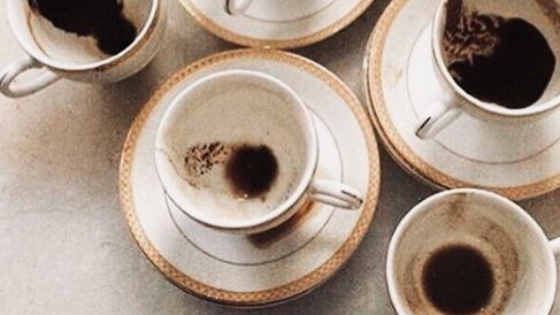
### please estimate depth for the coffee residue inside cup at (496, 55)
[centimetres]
Looks like 65.8 centimetres.

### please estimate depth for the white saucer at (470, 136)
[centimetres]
Looks like 64.4 centimetres.

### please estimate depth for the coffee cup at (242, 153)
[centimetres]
Looks like 65.6 centimetres.

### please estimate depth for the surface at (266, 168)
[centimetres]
Looks like 65.5 centimetres.

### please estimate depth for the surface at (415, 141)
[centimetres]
Looks like 64.2 centimetres.

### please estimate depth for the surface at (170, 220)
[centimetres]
Looks like 63.8 centimetres.

